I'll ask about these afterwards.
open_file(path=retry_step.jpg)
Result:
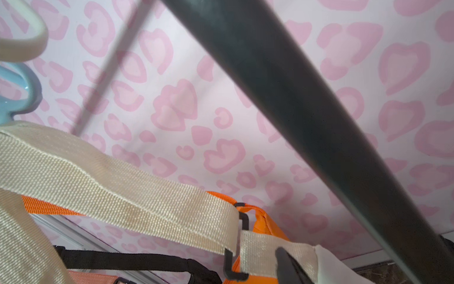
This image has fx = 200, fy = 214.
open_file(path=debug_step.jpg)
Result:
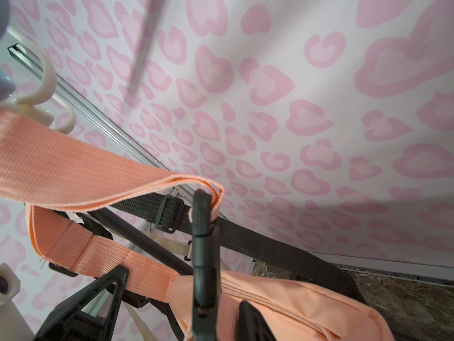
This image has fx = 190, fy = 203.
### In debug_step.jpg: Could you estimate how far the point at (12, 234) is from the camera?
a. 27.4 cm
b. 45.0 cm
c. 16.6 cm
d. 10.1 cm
b

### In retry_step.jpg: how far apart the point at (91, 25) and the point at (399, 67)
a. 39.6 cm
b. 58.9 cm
a

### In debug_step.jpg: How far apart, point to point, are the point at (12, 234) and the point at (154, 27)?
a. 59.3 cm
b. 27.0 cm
a

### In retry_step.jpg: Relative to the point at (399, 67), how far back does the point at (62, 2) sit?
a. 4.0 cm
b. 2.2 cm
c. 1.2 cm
a

